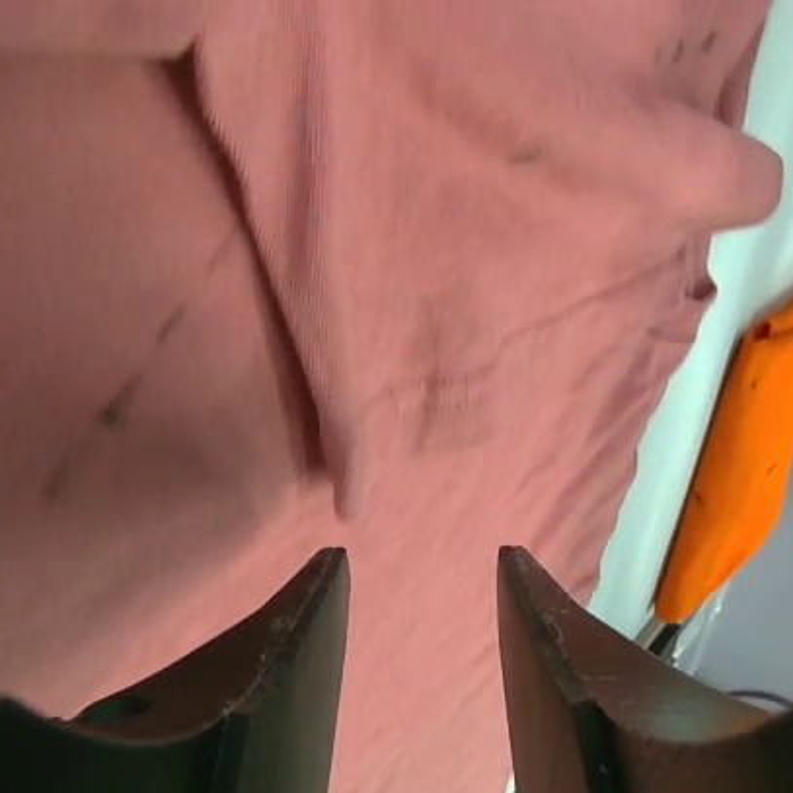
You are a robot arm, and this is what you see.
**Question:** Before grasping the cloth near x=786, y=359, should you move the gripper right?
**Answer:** yep

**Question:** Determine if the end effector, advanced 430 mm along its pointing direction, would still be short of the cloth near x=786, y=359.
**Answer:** nope

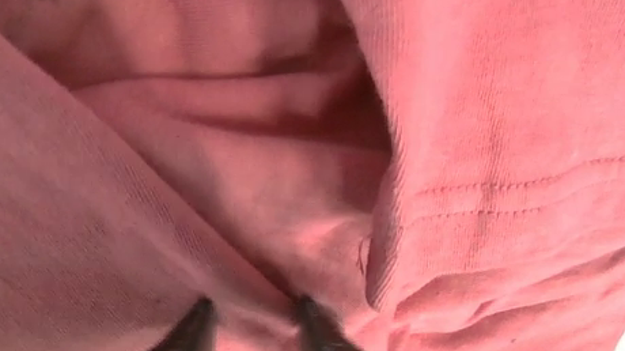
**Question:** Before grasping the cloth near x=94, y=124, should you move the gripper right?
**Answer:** nope

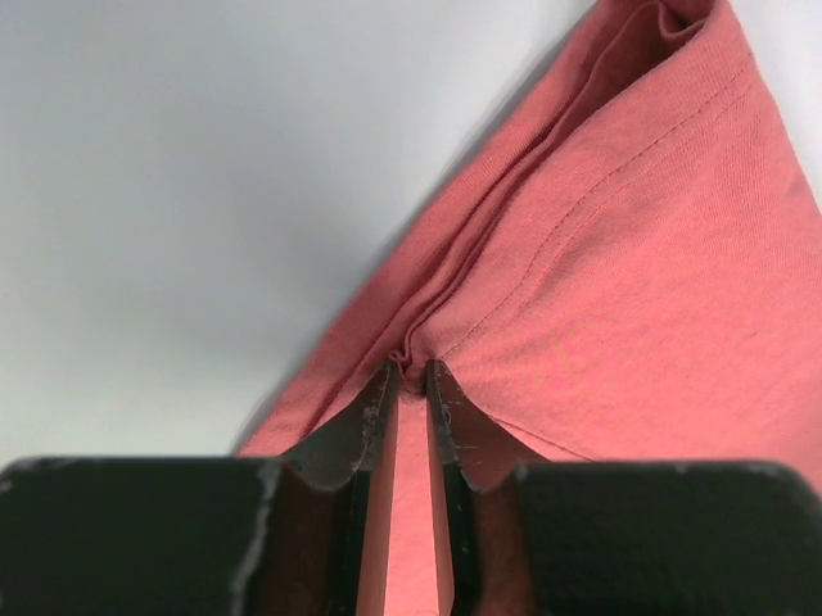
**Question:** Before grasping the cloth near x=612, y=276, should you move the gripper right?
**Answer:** yep

